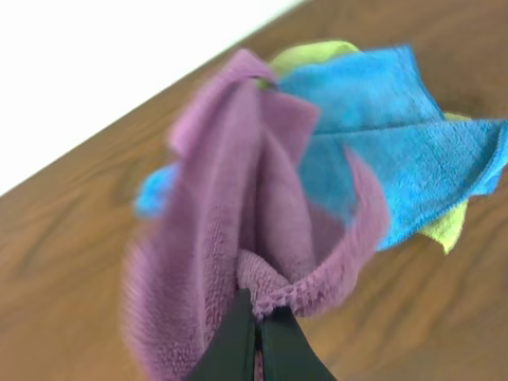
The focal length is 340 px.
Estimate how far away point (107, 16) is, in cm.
33.3
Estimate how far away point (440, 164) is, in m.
0.259
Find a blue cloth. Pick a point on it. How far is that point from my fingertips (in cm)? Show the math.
Where the fingertips would meet: at (252, 314), depth ~ 9.5 cm
Blue cloth: at (438, 159), depth ~ 25.9 cm
Ahead = object depth - fingertip depth = 25.9 - 9.5 = 16.4 cm
Right of the fingertips ~ 14.1 cm
Down from the fingertips ~ -5.7 cm
Distance = sqrt(ahead**2 + right**2 + down**2) = sqrt(16.4**2 + 14.1**2 + (-5.7)**2) = 22.4 cm
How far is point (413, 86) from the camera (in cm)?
29.8
